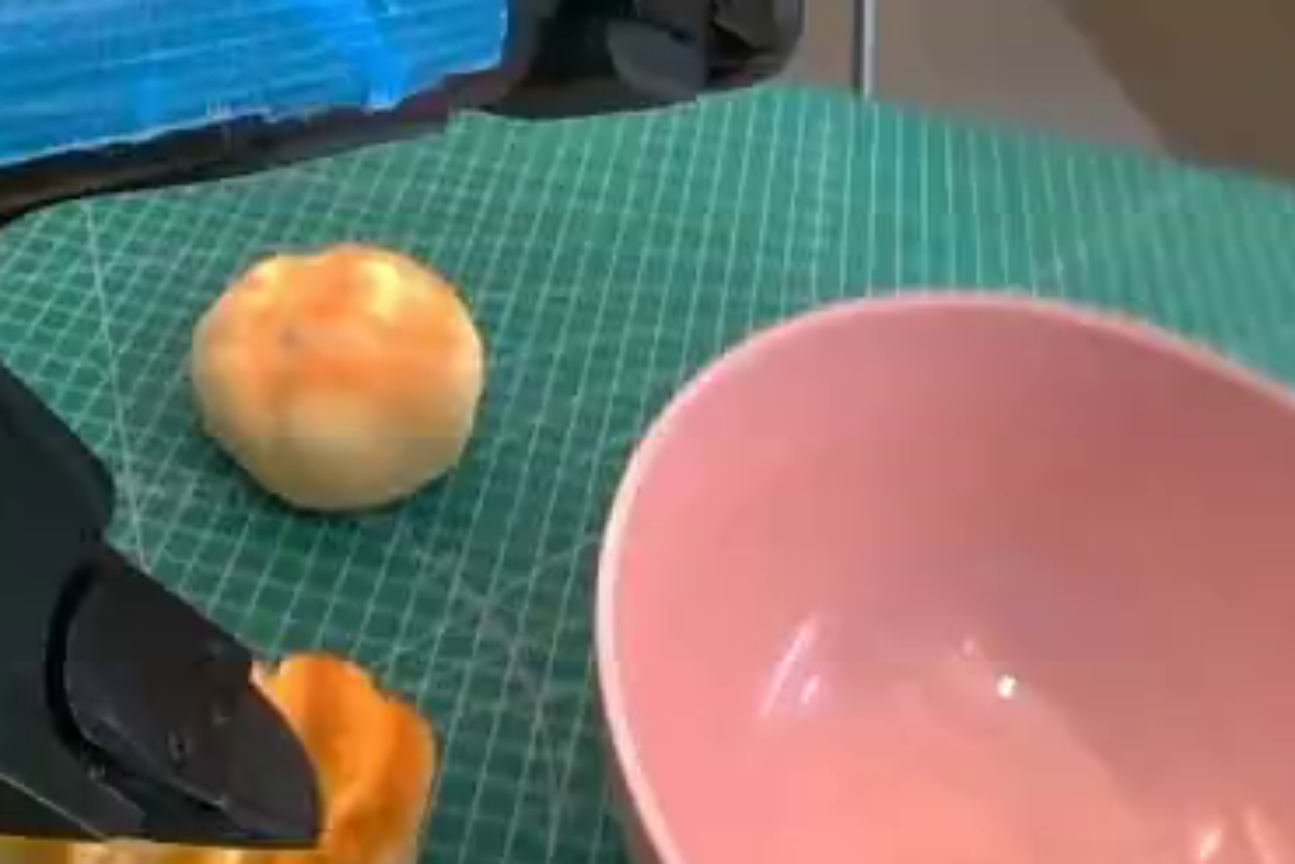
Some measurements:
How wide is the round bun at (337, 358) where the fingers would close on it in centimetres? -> 7.5
